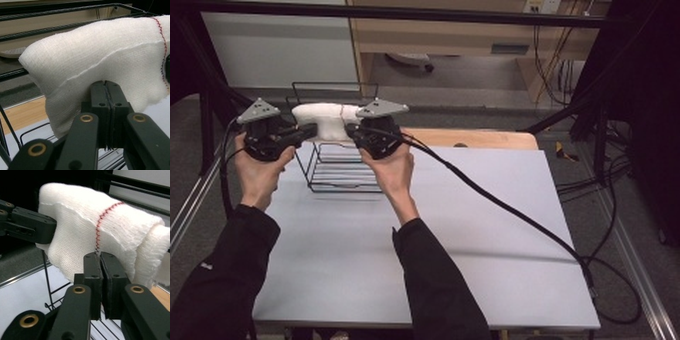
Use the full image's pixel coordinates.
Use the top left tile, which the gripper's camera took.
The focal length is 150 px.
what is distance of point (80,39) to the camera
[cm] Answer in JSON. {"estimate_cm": 8.6}
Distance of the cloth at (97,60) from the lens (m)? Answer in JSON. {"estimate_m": 0.089}
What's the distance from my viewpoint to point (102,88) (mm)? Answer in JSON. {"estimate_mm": 90}
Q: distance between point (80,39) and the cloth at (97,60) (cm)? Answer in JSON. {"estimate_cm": 1.5}
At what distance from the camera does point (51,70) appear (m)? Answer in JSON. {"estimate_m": 0.074}
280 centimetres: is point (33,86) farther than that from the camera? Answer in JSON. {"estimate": false}
